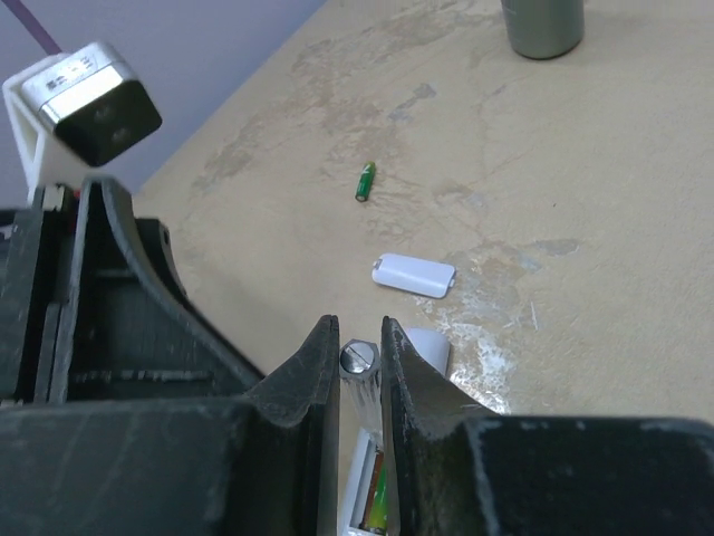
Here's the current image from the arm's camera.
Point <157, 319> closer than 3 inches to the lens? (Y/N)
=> N
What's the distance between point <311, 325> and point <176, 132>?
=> 18.7 inches
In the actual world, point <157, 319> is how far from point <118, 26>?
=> 22.8 inches
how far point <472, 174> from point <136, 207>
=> 18.4 inches
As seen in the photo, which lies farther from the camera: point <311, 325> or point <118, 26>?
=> Point <118, 26>
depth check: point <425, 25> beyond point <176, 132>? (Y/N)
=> N
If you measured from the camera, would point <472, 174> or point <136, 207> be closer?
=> Point <472, 174>
